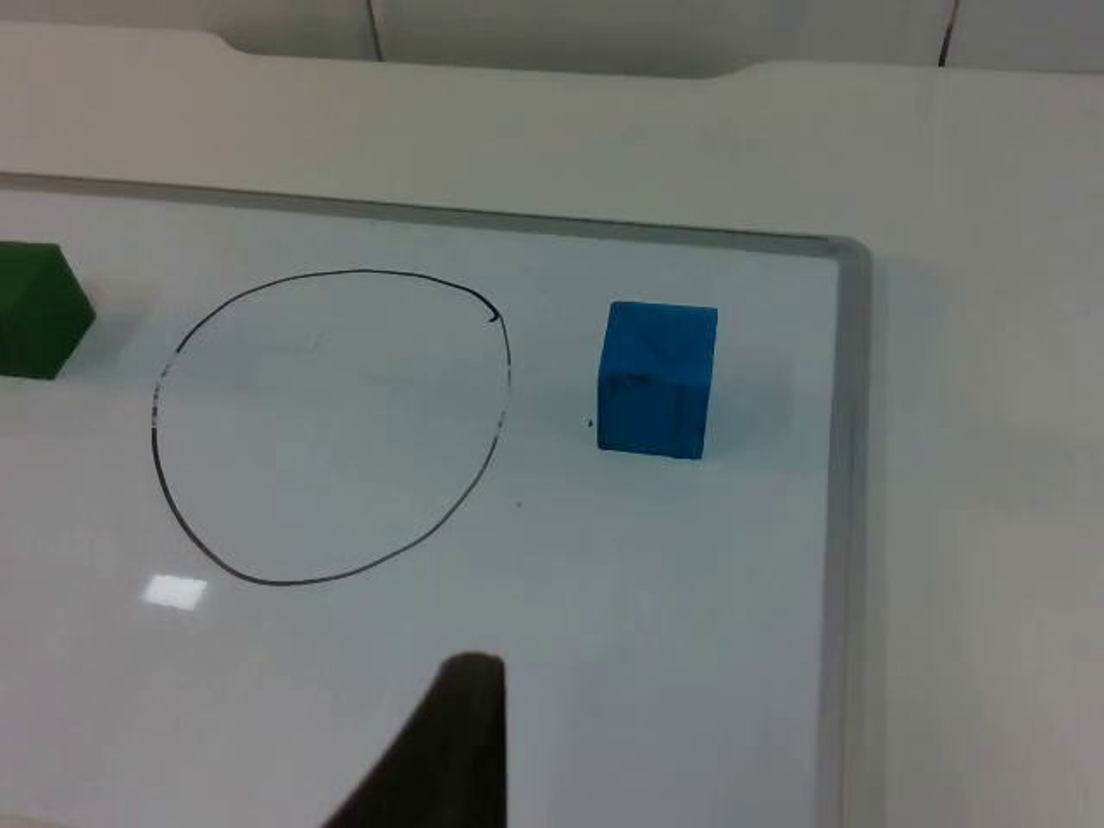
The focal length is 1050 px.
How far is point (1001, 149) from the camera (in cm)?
62.6
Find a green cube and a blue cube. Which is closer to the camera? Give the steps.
Green cube: at (33, 313), depth ≈ 52.1 cm
Blue cube: at (656, 380), depth ≈ 44.1 cm
Comparison: 44.1 < 52.1
Closer to the camera: blue cube
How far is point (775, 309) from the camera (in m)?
0.540
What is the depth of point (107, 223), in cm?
62.8
